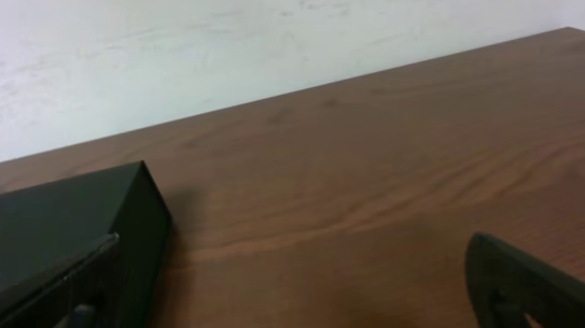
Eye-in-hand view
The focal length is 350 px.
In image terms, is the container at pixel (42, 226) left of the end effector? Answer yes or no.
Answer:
yes
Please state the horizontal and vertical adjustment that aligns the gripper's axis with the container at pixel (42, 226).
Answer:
left 207 mm; down 118 mm
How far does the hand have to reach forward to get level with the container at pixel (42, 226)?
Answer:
155 mm
